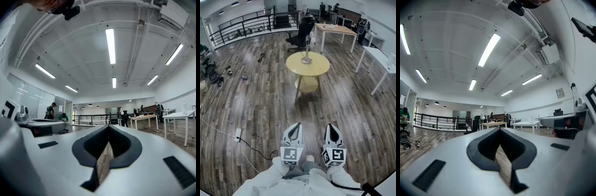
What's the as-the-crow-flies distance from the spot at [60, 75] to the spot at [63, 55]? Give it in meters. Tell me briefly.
Close to 1.76 m.
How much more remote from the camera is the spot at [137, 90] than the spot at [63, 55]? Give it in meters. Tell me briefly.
Around 2.05 m, I think.
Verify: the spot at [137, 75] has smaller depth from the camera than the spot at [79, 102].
yes
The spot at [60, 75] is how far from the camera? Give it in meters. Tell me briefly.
3.89 m.
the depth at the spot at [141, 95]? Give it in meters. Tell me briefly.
Looks like 4.34 m.
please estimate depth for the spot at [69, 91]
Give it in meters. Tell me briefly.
The spot at [69, 91] sits about 5.65 m away.
